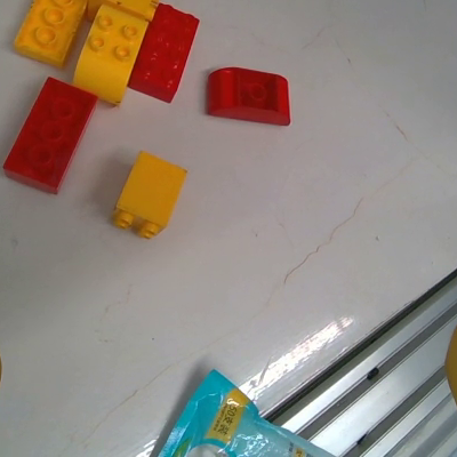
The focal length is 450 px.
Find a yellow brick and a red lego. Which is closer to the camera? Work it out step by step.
Yellow brick: pixel (49, 27), depth ≈ 29.0 cm
Red lego: pixel (39, 159), depth ≈ 25.6 cm
Compare the depths: 25.6 < 29.0
Answer: red lego
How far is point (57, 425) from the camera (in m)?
0.24
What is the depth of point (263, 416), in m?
0.28
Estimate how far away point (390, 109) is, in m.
0.38
